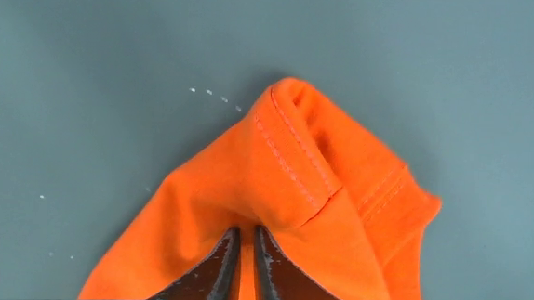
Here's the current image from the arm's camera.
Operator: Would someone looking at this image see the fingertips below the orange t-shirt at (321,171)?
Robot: yes
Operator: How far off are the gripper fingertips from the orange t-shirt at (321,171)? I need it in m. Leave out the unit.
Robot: 0.044
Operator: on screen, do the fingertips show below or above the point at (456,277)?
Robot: above
